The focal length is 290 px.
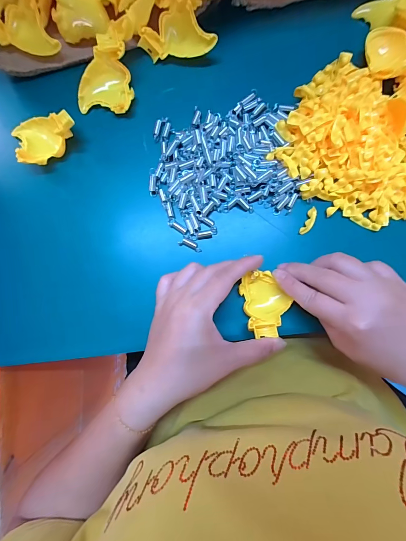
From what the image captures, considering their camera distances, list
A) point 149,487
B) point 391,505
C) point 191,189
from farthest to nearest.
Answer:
1. point 191,189
2. point 149,487
3. point 391,505

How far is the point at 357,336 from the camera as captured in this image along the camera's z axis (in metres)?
0.222

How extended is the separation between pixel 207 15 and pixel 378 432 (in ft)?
1.361

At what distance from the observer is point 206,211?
0.959 feet

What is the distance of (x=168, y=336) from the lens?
0.241m

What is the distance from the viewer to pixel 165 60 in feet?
1.009

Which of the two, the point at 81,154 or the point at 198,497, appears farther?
the point at 81,154

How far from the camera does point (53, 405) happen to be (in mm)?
459

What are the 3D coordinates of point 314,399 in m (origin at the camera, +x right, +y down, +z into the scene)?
(0.103, 0.119, 0.262)

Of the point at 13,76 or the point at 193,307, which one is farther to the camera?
the point at 13,76

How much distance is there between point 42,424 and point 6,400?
92 mm

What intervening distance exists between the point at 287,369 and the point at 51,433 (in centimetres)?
39.1

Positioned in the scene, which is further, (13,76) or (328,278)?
(13,76)

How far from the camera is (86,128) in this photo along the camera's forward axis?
30.8cm

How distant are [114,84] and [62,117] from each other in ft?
0.227

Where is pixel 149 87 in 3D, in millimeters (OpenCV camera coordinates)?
(-58, -197, 308)

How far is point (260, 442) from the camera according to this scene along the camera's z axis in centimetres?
21.1

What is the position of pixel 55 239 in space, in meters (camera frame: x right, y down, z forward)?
(-0.239, -0.051, 0.462)

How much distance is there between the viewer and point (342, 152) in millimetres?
274

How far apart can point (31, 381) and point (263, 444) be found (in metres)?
0.359

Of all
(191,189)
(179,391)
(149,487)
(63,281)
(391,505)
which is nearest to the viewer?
(391,505)

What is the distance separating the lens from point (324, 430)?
0.700 feet

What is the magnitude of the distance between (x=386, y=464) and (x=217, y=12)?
42.7 cm
